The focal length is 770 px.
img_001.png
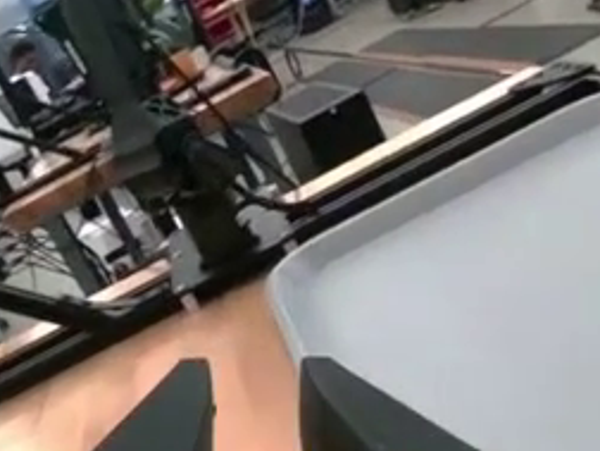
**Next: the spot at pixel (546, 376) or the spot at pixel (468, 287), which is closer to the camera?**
spot at pixel (546, 376)

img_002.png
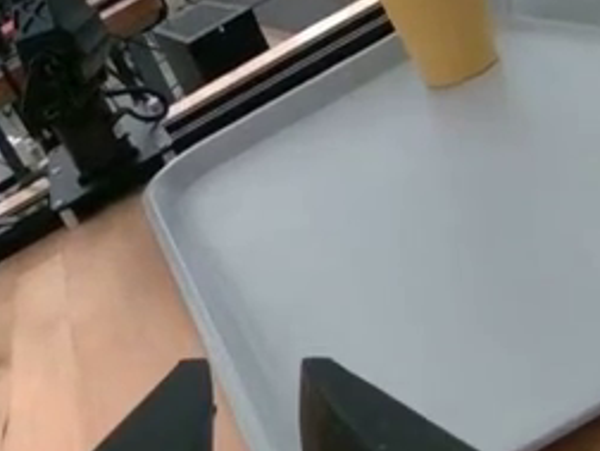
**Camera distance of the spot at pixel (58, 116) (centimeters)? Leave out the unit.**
68.1

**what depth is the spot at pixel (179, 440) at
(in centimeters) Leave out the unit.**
7.6

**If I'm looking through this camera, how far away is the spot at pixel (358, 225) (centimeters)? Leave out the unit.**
47.0

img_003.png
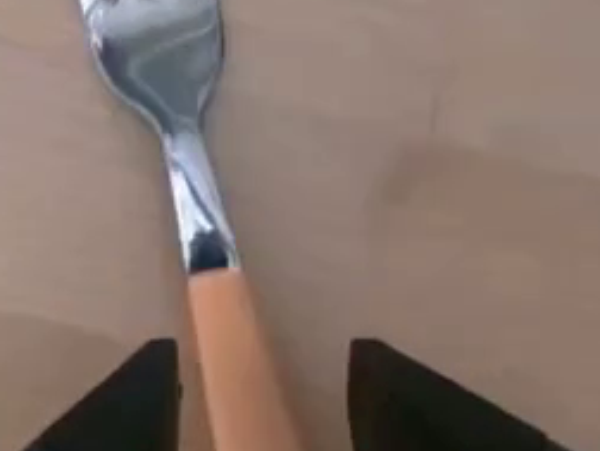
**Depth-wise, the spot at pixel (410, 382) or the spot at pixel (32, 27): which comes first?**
spot at pixel (410, 382)

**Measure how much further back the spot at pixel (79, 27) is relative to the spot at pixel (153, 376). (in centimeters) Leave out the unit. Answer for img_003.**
4.1

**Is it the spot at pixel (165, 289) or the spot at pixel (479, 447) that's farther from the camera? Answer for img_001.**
spot at pixel (165, 289)

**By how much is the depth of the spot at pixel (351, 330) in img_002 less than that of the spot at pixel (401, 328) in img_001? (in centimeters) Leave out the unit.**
13.2

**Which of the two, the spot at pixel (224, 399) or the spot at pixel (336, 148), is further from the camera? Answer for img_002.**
spot at pixel (336, 148)

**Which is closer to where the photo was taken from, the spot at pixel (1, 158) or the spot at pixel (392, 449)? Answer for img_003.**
spot at pixel (392, 449)

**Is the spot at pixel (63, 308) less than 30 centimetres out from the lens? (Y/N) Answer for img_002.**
N

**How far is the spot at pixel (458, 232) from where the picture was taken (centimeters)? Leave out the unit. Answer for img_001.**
61.1

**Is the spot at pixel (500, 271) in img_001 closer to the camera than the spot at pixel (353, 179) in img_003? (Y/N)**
N

